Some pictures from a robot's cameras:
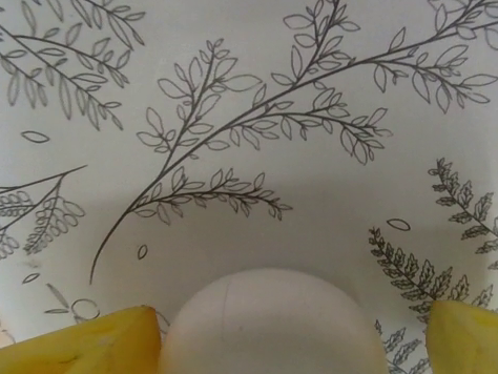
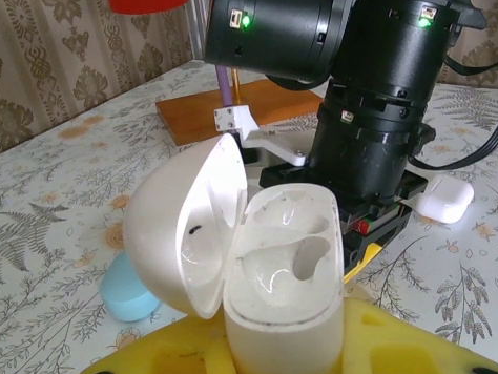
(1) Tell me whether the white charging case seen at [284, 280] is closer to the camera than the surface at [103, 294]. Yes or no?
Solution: Yes
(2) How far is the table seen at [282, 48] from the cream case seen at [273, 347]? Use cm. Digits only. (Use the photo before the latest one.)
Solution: 5.6
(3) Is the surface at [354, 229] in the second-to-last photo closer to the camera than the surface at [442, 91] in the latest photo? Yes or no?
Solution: Yes
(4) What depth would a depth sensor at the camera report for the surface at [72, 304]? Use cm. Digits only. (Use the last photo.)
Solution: 31.7
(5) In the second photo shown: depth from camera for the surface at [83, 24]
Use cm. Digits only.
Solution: 63.1
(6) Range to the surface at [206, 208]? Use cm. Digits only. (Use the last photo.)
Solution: 7.8
